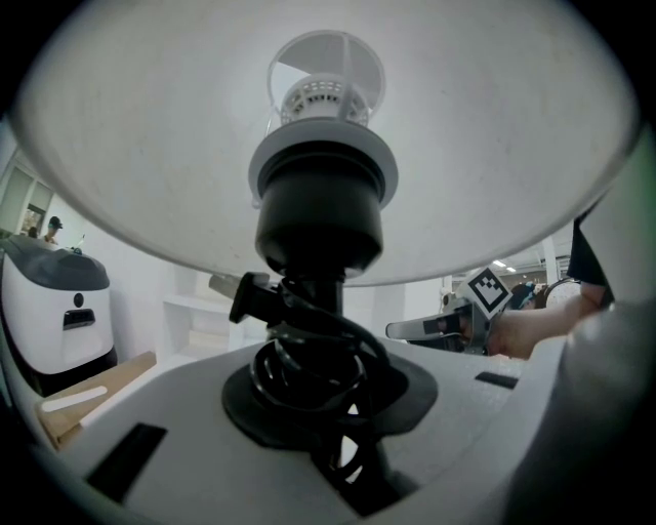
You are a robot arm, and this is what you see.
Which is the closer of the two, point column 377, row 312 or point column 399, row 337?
Point column 399, row 337.
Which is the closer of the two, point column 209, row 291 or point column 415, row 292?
Point column 209, row 291.
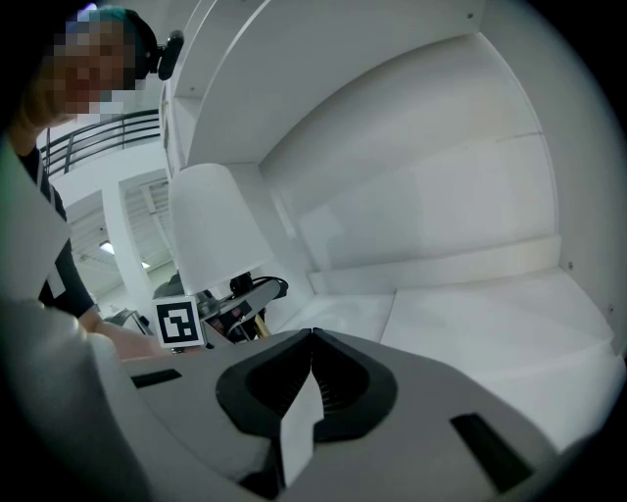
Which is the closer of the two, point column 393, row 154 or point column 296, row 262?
Point column 393, row 154.
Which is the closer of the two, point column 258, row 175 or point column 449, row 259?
Point column 449, row 259.
